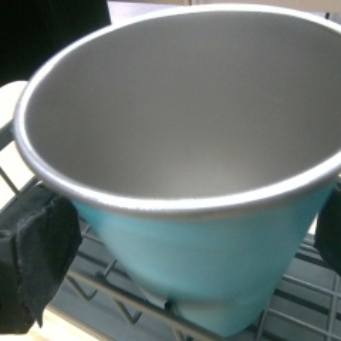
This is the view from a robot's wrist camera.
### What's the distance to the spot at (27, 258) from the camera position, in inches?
2.7 inches

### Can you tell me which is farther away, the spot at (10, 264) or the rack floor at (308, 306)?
the rack floor at (308, 306)

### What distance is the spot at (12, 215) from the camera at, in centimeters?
7.2 centimeters

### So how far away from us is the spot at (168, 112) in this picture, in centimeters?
12.0 centimeters

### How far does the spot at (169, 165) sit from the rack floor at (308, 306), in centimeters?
11.3 centimeters

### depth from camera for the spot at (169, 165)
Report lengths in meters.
0.137 meters

